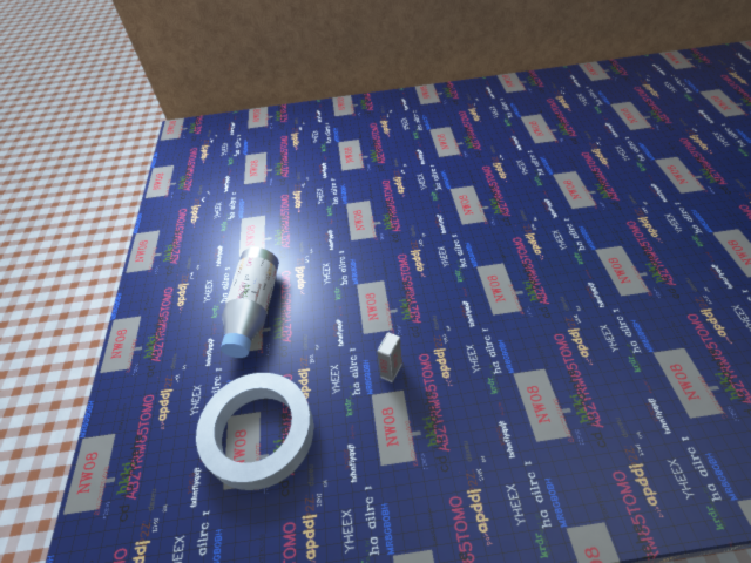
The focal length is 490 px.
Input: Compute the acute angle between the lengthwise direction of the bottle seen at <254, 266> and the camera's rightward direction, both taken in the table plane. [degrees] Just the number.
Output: 86
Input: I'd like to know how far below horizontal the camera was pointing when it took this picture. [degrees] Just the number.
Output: 51
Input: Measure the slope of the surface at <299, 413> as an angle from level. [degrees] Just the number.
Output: 0
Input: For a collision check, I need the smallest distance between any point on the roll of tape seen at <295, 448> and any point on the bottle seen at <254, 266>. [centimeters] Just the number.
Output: 3.0
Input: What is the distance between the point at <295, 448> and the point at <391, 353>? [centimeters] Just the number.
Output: 12.6
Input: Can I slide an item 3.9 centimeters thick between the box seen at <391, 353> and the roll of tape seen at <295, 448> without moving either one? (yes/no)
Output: yes
